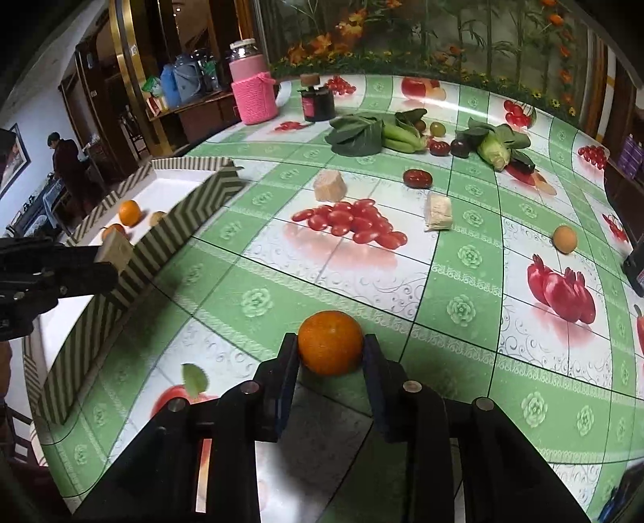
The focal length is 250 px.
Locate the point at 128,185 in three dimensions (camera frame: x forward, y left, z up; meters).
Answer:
(0.275, 0.316, 0.145)

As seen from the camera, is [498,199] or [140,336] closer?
[140,336]

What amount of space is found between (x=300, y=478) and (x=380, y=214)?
0.194 m

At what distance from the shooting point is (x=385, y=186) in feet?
0.736

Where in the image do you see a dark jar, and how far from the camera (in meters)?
[318, 101], 0.341 meters

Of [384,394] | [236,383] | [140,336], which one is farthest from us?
[140,336]

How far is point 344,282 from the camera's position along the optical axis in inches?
6.39

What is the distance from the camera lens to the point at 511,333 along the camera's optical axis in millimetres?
126

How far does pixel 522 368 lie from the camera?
0.363 ft

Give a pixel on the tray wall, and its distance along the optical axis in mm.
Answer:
(176, 230), 189 mm

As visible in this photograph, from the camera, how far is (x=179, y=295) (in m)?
0.168

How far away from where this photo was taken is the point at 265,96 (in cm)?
37.2

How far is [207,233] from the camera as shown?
0.210 metres

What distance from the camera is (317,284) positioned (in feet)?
0.534

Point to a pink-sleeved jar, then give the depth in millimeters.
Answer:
(254, 93), 354 millimeters

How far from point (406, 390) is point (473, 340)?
82 mm

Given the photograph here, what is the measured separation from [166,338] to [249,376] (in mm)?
73

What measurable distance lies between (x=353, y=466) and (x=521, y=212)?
0.875ft

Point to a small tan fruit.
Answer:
(564, 237)

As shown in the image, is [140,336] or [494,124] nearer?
[140,336]

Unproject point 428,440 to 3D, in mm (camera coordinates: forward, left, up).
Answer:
(52, -27, -44)

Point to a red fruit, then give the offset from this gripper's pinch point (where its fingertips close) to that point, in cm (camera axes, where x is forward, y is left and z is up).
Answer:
[417, 178], offset (8.0, -8.3, 13.0)

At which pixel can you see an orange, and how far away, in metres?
(331, 343), 0.110 metres
